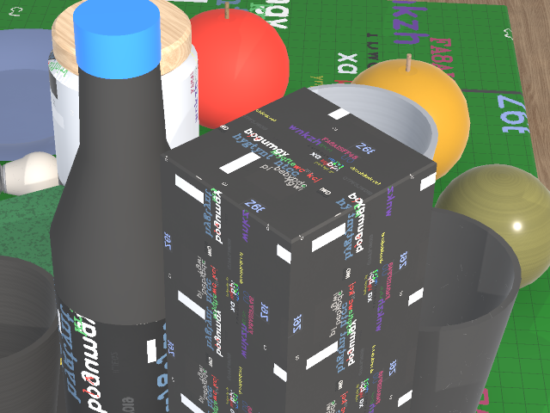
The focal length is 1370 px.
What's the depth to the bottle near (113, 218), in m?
Roughly 0.50 metres
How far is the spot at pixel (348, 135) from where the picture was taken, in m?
Roughly 0.47 metres
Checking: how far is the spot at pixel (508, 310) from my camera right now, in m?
Roughly 0.57 metres
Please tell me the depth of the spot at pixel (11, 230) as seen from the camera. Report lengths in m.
Roughly 0.69 metres
